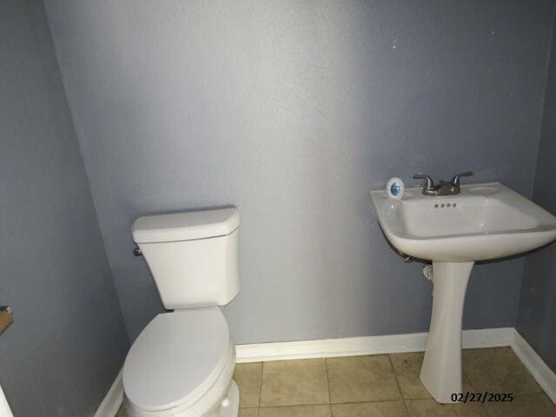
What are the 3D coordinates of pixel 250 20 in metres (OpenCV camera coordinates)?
(-0.10, -0.65, 1.31)

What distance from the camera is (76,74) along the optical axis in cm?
137

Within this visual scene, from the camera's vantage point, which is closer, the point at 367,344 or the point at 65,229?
the point at 65,229

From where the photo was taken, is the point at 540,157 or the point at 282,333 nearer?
the point at 540,157

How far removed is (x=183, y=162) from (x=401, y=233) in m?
0.85

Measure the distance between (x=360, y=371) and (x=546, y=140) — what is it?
3.91ft

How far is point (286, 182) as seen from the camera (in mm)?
1497

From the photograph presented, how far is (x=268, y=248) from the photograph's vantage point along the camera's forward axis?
159 centimetres

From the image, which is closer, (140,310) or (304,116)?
(304,116)

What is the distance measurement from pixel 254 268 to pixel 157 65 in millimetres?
885

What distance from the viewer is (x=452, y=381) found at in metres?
1.46

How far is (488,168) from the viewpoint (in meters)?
1.47

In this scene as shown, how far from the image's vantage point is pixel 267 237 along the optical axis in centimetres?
158

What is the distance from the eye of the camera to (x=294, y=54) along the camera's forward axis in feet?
4.40

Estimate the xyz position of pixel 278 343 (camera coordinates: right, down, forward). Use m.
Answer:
(0.00, 0.63, 1.76)

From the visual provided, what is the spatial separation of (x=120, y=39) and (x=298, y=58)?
634 millimetres

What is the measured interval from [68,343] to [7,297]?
0.34 meters

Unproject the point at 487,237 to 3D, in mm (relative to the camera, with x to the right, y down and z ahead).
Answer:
(598, 83, 1072)

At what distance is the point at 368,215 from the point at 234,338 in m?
0.84

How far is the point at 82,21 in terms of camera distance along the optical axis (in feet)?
4.33

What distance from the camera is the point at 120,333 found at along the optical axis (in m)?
1.69
